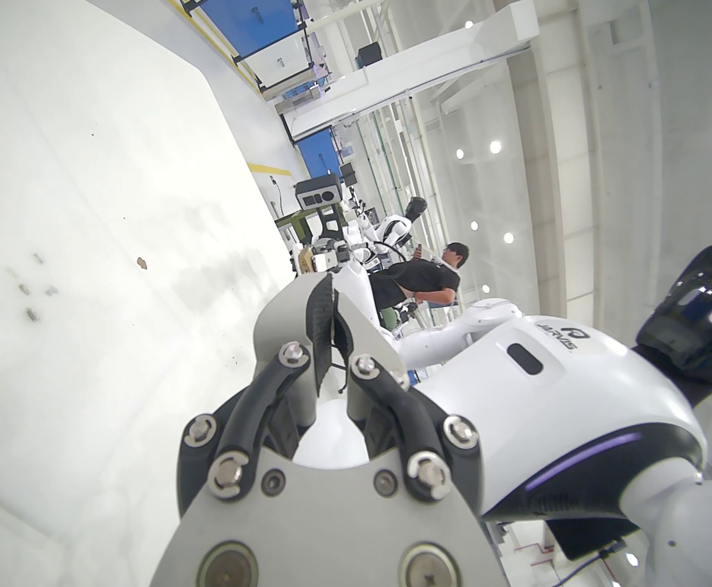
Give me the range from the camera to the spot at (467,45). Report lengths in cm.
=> Its depth is about 326 cm.
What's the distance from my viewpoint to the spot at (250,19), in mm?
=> It's 2910 mm away.
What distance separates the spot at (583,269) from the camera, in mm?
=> It's roughly 3506 mm from the lens.
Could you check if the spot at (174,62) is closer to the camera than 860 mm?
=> yes
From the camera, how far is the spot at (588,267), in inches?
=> It's roughly 137 in from the lens.
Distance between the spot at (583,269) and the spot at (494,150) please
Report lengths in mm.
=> They're about 2212 mm apart.
